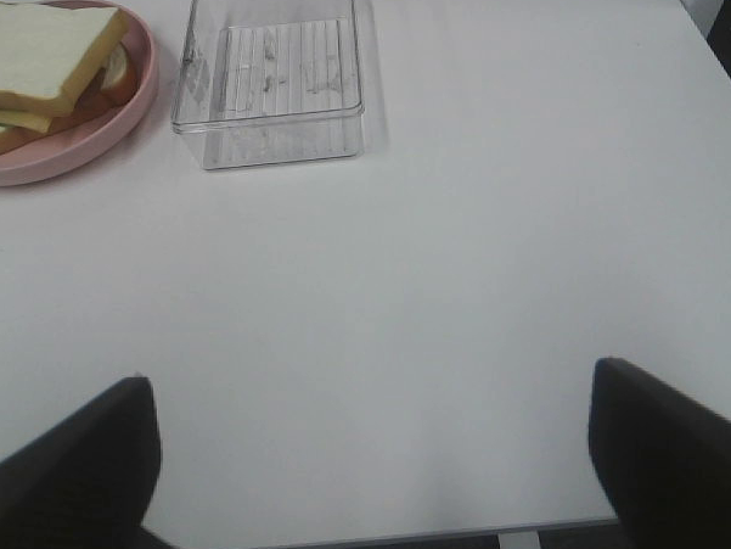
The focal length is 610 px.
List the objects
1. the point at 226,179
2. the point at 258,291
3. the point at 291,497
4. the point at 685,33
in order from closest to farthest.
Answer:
the point at 291,497
the point at 258,291
the point at 226,179
the point at 685,33

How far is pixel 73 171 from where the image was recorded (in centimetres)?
45.8

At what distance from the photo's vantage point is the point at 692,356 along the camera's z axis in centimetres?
34.4

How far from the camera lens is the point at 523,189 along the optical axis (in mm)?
416

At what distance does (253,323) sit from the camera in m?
0.376

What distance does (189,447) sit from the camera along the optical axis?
0.339m

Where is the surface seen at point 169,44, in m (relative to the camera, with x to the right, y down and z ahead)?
(-0.173, -0.204, 0.536)

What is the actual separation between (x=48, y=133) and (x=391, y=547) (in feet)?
1.278

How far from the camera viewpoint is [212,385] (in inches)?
14.05

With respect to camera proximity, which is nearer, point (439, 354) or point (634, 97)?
point (439, 354)

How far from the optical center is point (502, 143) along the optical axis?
0.440 m

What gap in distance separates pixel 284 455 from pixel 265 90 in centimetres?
29.7

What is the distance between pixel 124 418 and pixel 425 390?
0.255 m

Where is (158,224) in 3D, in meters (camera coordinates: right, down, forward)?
(-0.144, -0.035, 0.424)

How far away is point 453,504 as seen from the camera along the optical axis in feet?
1.027

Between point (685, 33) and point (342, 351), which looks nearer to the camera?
point (342, 351)

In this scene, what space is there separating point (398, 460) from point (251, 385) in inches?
3.72

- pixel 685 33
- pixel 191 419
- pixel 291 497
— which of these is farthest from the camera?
pixel 685 33

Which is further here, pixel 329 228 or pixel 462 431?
pixel 329 228

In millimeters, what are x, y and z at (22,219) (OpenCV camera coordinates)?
(-244, -39, 435)

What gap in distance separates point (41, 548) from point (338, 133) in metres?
0.368

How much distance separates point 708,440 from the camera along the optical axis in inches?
3.44

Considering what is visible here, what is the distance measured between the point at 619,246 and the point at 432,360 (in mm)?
143
